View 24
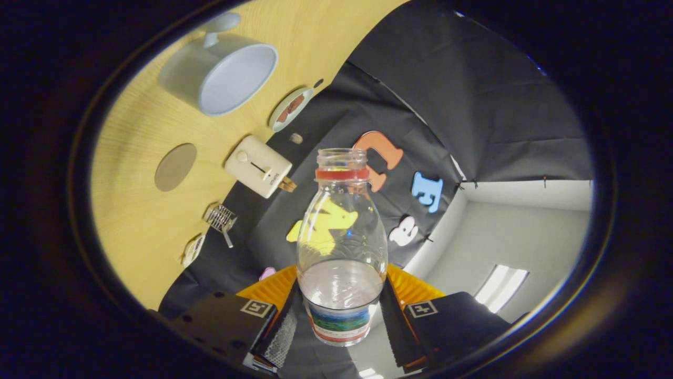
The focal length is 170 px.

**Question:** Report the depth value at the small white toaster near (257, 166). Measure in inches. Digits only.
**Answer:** 15.5

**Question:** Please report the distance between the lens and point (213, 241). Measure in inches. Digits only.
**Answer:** 27.6

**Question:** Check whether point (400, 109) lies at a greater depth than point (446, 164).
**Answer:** No.

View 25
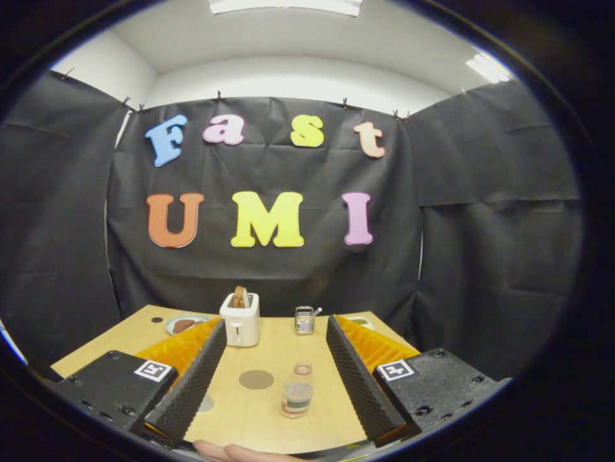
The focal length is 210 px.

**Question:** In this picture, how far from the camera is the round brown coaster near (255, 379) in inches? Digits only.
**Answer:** 15.6

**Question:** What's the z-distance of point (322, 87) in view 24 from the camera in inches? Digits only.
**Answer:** 23.8

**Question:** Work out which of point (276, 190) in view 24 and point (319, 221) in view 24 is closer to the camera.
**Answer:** point (319, 221) in view 24

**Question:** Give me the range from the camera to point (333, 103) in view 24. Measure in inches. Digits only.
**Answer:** 30.5

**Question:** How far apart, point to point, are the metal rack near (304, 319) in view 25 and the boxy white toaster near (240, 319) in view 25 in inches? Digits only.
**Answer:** 9.7

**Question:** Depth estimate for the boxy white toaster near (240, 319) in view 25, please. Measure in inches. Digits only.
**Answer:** 22.1

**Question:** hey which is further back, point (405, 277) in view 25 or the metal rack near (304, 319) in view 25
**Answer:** point (405, 277) in view 25

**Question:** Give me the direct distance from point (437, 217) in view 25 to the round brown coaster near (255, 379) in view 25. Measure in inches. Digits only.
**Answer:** 46.7

